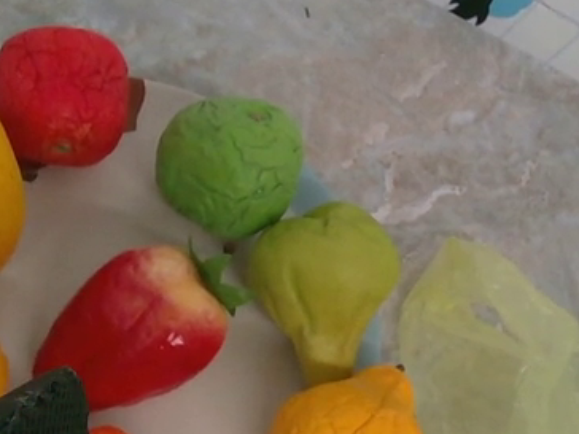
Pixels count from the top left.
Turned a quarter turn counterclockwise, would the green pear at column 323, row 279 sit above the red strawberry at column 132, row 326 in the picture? Yes
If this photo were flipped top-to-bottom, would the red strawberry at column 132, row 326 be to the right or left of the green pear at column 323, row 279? Left
